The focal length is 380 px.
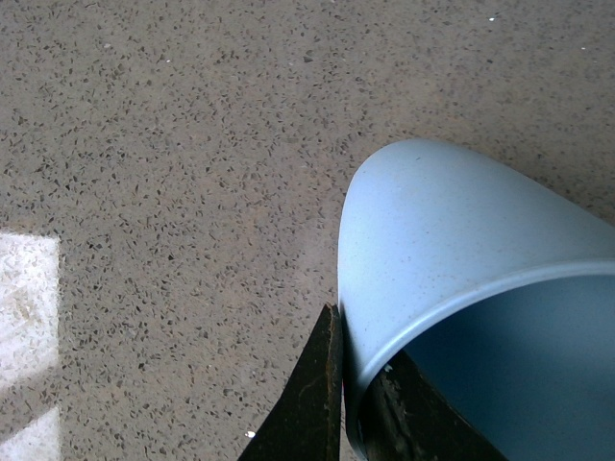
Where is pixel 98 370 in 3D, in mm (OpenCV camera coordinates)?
(-94, 61, 171)

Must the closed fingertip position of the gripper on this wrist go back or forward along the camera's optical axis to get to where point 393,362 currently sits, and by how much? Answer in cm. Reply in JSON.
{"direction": "back", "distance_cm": 2.5}

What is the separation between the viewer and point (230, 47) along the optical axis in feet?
0.645

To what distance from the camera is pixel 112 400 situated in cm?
17.0

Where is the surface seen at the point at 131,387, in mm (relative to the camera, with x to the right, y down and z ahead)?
(-79, 68, 172)

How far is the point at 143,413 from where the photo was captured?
0.561ft

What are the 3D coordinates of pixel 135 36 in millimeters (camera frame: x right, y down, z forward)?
(-87, -101, 192)

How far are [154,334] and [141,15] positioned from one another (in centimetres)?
16.0

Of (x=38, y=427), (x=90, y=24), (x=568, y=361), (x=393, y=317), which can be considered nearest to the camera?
(x=393, y=317)

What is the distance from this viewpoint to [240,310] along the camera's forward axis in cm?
18.1

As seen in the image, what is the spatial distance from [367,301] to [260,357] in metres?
0.110

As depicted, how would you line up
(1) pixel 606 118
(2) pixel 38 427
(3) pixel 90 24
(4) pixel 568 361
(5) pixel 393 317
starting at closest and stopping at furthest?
(5) pixel 393 317 → (4) pixel 568 361 → (2) pixel 38 427 → (3) pixel 90 24 → (1) pixel 606 118

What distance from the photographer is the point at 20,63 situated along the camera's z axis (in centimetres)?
18.5

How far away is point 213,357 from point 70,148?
121 mm

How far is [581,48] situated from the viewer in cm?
21.7

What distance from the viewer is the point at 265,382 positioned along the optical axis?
178 mm

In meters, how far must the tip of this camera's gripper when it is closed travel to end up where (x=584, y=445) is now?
0.076

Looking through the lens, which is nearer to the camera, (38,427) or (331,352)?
(331,352)

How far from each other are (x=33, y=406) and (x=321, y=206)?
15.8 cm

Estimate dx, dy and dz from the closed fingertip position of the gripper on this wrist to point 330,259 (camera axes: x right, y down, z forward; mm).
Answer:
(2, -10, 86)

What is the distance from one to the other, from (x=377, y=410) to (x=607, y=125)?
23.2 cm

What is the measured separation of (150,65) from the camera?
0.627 ft

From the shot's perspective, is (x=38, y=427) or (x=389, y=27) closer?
(x=38, y=427)

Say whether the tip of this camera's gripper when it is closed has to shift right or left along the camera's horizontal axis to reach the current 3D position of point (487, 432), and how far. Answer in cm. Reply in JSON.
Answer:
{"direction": "right", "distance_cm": 4.5}

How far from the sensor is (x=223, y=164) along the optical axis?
0.188m

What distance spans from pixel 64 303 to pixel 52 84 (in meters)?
0.106
